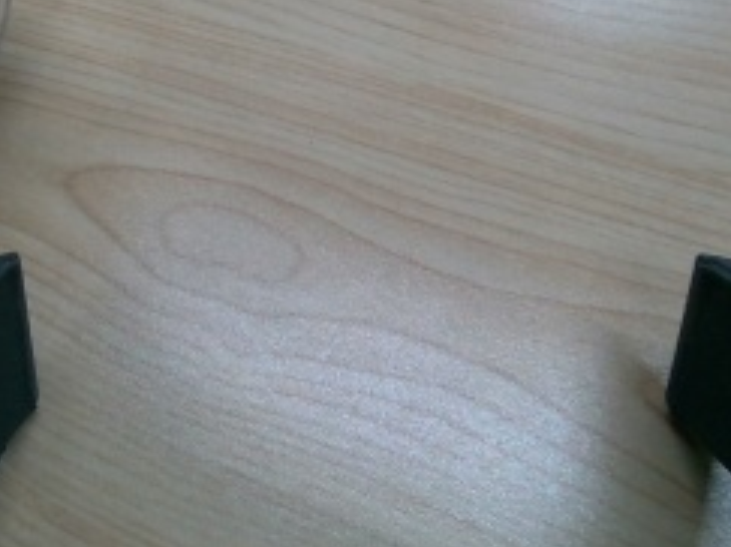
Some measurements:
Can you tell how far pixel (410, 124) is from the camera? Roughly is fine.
Looking through the camera, pixel (410, 124) is about 13 centimetres away.

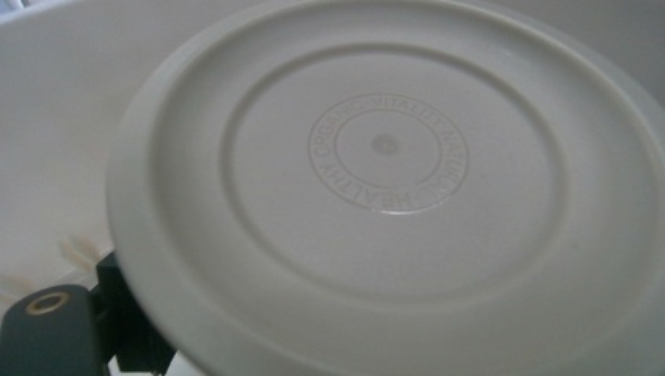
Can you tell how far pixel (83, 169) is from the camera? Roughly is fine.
Looking through the camera, pixel (83, 169) is about 12 centimetres away.

